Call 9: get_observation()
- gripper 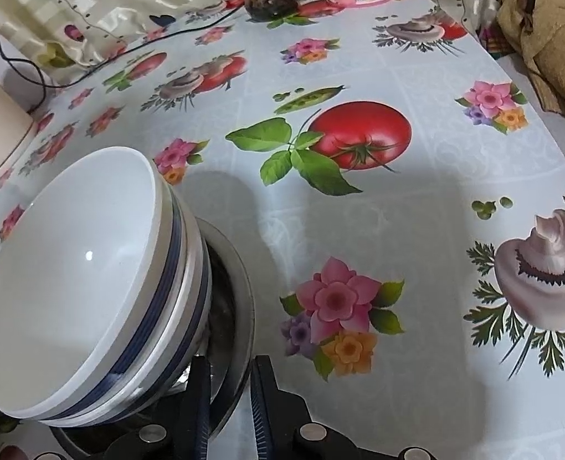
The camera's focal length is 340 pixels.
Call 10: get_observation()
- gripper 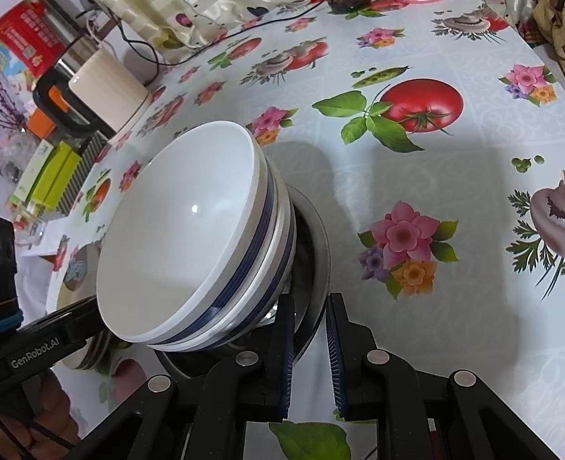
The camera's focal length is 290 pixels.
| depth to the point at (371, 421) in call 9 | 0.121 m. |
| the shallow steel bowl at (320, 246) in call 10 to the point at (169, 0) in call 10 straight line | 0.639 m. |
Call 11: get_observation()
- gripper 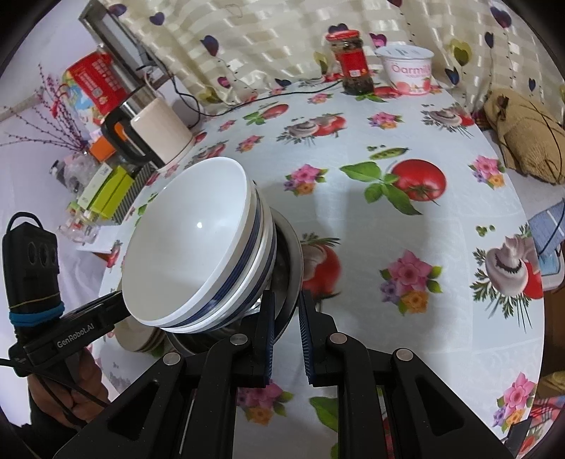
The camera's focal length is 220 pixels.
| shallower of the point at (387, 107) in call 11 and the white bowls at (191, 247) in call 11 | The white bowls at (191, 247) in call 11. |
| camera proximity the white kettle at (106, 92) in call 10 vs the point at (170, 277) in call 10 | The point at (170, 277) in call 10. |
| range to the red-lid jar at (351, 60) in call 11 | 0.273 m. |
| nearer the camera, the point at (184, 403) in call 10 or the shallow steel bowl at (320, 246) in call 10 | The point at (184, 403) in call 10. |
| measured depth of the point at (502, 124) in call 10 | 0.144 m. |
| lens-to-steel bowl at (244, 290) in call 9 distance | 0.129 m. |
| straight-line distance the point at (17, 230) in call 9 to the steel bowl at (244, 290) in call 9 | 0.116 m. |
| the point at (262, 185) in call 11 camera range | 0.297 m. |
